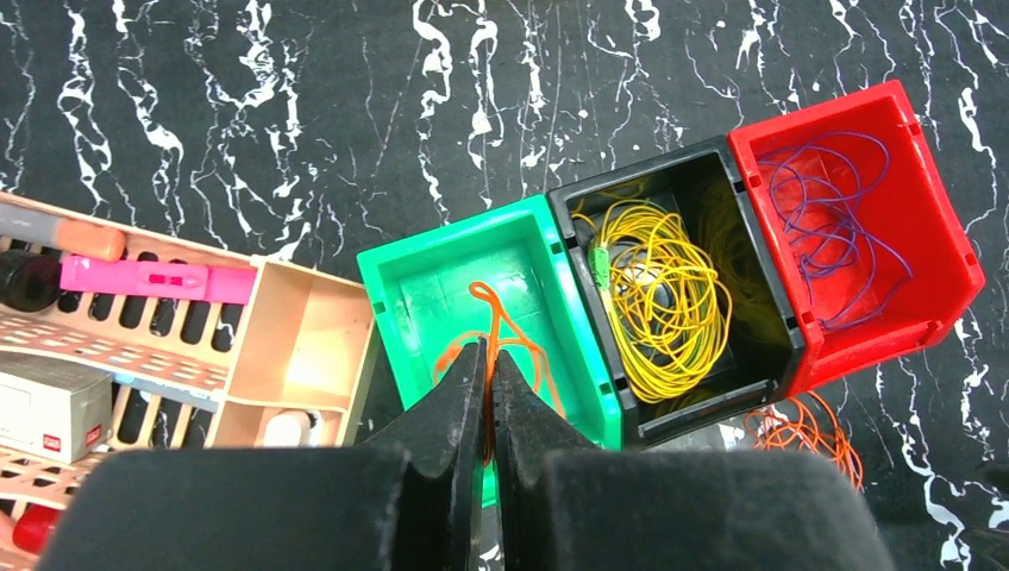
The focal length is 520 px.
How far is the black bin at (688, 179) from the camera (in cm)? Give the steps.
True size ~ 18.1 cm
Edge pixels: (639, 163), (722, 419)
Size in the image = sqrt((722 - 639)**2 + (419 - 163)**2) = 269 px
Distance from the camera = focal length * true size / size in the image = 520 * 18.1 / 269 = 35.0 cm
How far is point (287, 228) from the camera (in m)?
0.388
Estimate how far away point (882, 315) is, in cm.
38.1
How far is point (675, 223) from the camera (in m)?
0.386
